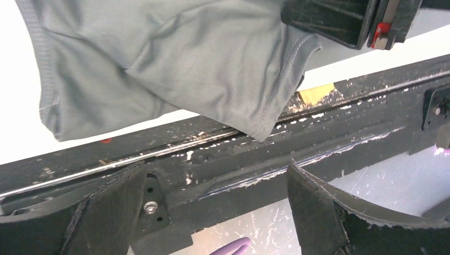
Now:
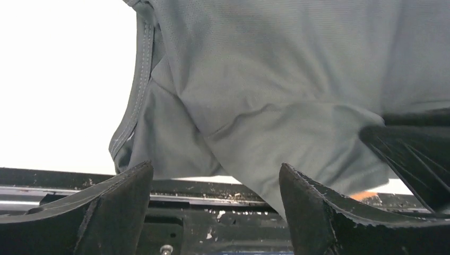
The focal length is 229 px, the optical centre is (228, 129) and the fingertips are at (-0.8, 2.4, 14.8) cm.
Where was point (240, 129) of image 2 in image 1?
[163, 52]
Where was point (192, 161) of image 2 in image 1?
[134, 108]
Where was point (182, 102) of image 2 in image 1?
[88, 40]
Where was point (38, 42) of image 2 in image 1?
out of view
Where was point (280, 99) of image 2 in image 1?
[187, 4]
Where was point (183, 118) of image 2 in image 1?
[100, 59]
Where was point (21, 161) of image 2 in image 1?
out of view
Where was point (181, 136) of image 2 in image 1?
[107, 81]
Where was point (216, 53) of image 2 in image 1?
out of view
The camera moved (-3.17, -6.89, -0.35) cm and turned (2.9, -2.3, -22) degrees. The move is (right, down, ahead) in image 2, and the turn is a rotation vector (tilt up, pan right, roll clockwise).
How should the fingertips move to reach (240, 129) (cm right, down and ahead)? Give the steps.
Same point in image 1: (163, 52)
Lens distortion: small
Corrected for the turn = (163, 52) rotated by (-2.9, 2.3, 22) degrees = (204, 49)
Disparity in y = 49 − 129 = -80 px
Pixels from centre = 49 − 129 = -80 px
Depth = (focal length × move down − pixels from centre × move ahead) / disparity = (229 × (-6.89) − (-80) × (-0.35)) / (-80) = (-1577.81 − 28) / (-80) = -1605.81 / (-80) = 20.1 cm
Right of the camera = (x − centre x) × depth / focal length = (240 − 228) × 20.1 / 229 = 1.1 cm
Down from the camera = (y − centre y) × depth / focal length = (129 − 129) × 20.1 / 229 = 0.0 cm
From the fingertips = (right, down, depth) − fingertips = (1.1, 0.0, 20.1) − (-0.8, 2.4, 14.8) = (1.9, -2.4, 5.3) cm
Between the fingers? no
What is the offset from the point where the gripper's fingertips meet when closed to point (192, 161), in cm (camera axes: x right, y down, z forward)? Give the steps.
Same point in image 1: (134, 108)
Lens distortion: small
Corrected for the turn = (134, 108) rotated by (-2.9, 2.3, 22) degrees = (157, 88)
Disparity in y = 88 − 161 = -73 px
Pixels from centre = 88 − 129 = -41 px
Depth = (focal length × move down − pixels from centre × move ahead) / disparity = (229 × (-6.89) − (-41) × (-0.35)) / (-73) = (-1577.81 − 14.35) / (-73) = -1592.16 / (-73) = 21.8 cm
Right of the camera = (x − centre x) × depth / focal length = (192 − 228) × 21.8 / 229 = -3.4 cm
Down from the camera = (y − centre y) × depth / focal length = (161 − 129) × 21.8 / 229 = 3.0 cm
From the fingertips = (right, down, depth) − fingertips = (-3.4, 3.0, 21.8) − (-0.8, 2.4, 14.8) = (-2.6, 0.6, 7.0) cm
Between the fingers? no
